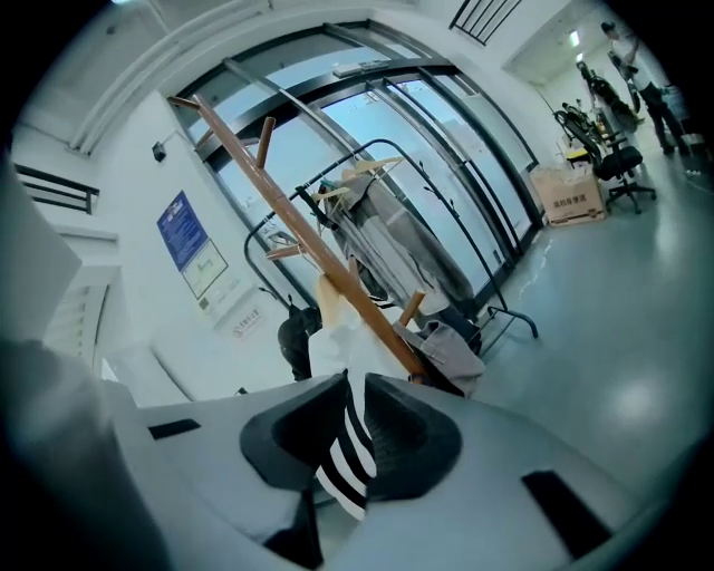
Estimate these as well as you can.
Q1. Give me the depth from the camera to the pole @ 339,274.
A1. 26.6cm, roughly.

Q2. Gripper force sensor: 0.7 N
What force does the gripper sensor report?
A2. The gripper sensor reports 0.7 N.

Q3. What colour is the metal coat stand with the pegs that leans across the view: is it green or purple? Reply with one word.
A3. Brown

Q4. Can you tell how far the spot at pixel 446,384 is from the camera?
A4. Close to 25.3cm.

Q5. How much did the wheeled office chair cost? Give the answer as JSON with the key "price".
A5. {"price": "can't tell from the photo"}

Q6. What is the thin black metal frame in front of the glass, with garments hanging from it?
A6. It is a clothes rack.

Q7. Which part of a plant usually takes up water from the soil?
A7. The roots

